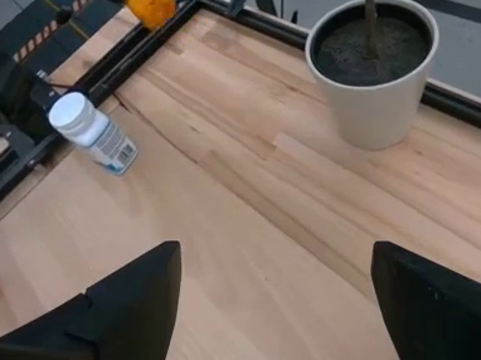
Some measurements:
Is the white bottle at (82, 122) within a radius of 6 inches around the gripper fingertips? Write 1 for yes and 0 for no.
0
